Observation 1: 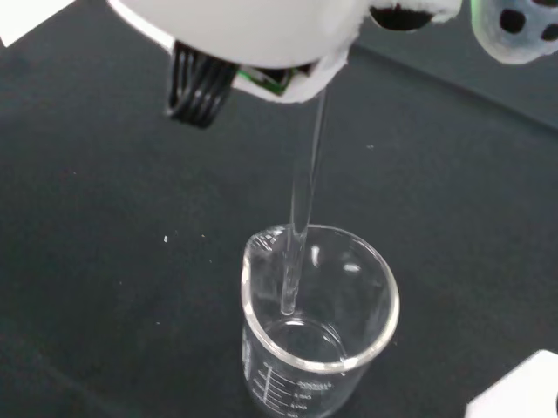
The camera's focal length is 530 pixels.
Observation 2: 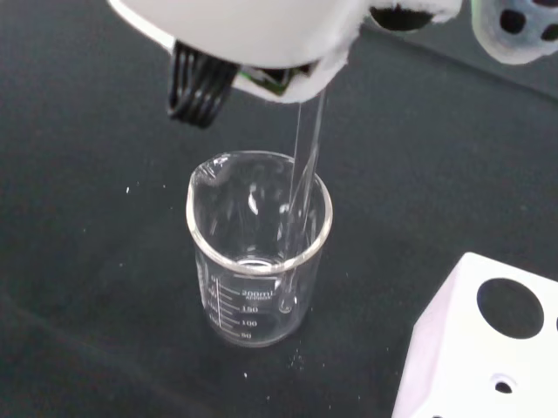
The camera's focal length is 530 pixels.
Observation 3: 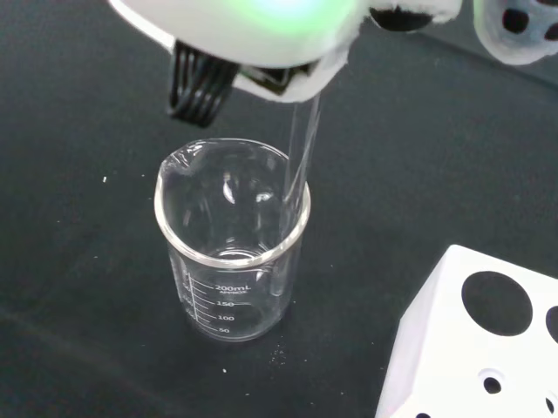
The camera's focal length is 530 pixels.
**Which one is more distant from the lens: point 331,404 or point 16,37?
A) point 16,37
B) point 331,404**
A

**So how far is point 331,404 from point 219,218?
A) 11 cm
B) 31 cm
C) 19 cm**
A

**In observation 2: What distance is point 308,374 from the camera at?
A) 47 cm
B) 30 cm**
B

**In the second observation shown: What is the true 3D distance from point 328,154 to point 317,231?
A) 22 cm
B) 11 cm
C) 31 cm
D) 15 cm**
D

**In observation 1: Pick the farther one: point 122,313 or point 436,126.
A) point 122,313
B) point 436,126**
B

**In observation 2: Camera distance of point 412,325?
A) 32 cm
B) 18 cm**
A

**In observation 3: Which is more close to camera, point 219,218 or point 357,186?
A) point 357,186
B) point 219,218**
B

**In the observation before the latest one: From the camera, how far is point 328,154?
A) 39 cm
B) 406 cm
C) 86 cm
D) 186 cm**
A

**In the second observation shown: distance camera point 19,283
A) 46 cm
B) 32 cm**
B

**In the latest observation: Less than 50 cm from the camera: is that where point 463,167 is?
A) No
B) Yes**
B

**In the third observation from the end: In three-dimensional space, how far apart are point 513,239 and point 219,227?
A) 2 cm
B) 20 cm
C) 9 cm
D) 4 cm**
B

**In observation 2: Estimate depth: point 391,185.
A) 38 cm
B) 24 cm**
A

